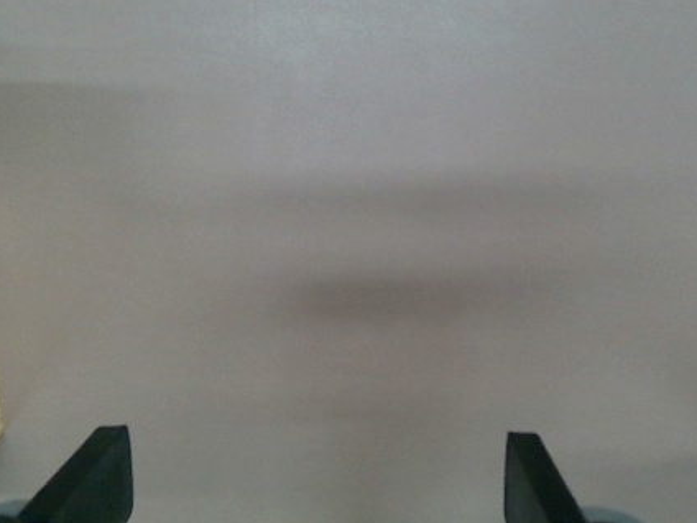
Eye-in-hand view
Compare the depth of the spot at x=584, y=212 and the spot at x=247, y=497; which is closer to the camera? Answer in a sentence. Between the spot at x=247, y=497 and the spot at x=584, y=212, the nearer to the camera turns out to be the spot at x=584, y=212.
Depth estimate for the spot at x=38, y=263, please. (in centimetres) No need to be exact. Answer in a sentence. The camera is separated from the spot at x=38, y=263 by 58 centimetres.
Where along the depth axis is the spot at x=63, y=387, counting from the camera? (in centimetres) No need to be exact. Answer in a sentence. By my estimate, the spot at x=63, y=387 is 62 centimetres from the camera.
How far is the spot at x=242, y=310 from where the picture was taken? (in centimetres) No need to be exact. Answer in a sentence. From the lens, the spot at x=242, y=310 is about 59 centimetres away.
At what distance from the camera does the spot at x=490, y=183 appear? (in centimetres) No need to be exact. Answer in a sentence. Relative to the camera, the spot at x=490, y=183 sits at a depth of 54 centimetres.
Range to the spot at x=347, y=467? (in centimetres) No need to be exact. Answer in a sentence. The distance from the camera to the spot at x=347, y=467 is 63 centimetres.
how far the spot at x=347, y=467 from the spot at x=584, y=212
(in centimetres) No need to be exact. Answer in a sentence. The distance from the spot at x=347, y=467 to the spot at x=584, y=212 is 33 centimetres.
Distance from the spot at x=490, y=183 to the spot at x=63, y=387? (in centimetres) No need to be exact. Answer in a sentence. From the spot at x=63, y=387 to the spot at x=490, y=183 it is 44 centimetres.
